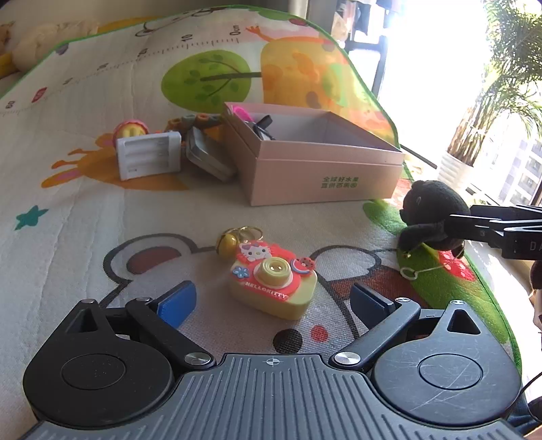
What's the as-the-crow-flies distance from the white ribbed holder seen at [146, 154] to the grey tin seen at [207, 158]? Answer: 7.8 cm
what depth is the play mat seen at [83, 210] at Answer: 20.4 cm
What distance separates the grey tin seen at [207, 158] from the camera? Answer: 25.5 cm
